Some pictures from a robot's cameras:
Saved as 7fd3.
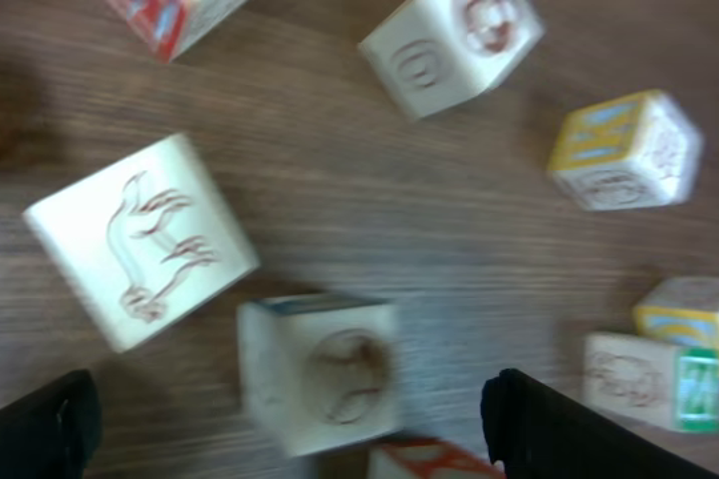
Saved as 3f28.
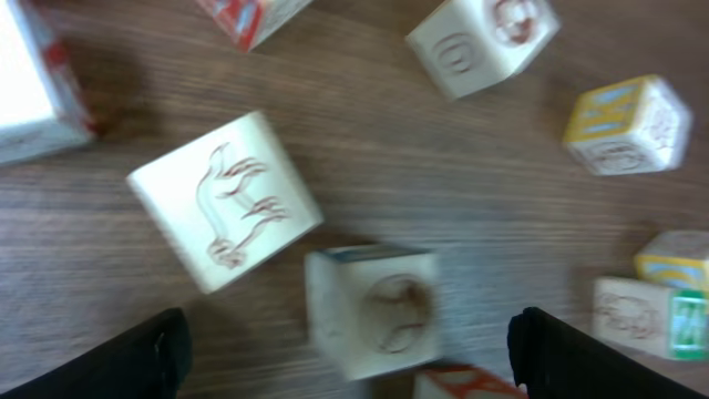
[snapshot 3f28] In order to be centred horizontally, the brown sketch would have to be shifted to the right.
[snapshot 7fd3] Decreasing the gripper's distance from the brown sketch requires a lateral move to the left.
